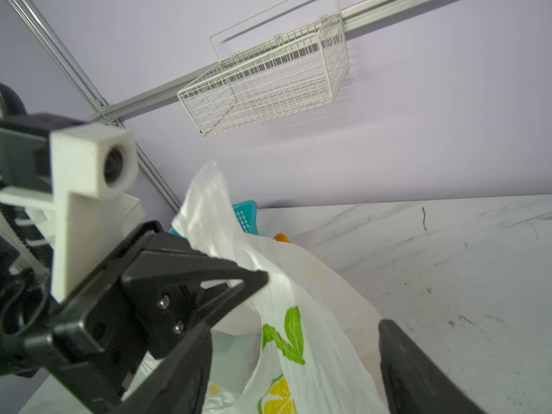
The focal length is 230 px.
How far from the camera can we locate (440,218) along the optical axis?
18.78 inches

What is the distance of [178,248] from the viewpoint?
0.517ft

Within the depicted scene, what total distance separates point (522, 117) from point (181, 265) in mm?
575

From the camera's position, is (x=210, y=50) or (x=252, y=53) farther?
(x=210, y=50)

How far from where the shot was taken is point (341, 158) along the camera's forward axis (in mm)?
564

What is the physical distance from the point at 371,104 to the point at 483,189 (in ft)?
1.013

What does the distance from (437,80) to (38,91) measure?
0.938 m

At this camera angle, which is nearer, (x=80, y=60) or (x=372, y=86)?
(x=372, y=86)

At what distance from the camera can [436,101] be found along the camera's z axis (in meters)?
0.412

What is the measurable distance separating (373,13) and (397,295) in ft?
1.448

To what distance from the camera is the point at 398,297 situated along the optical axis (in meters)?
0.403

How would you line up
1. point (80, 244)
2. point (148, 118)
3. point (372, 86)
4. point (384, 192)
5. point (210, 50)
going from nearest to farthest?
point (80, 244)
point (372, 86)
point (210, 50)
point (384, 192)
point (148, 118)

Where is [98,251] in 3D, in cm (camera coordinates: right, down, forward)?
(-10.6, 2.5, 14.8)

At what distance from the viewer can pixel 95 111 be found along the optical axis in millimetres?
737

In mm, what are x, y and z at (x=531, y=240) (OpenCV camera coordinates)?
(447, 56, 376)

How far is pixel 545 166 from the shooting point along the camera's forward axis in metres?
0.408

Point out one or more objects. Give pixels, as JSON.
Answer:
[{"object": "printed film", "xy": [287, 333]}]

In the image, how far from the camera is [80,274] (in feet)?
0.452
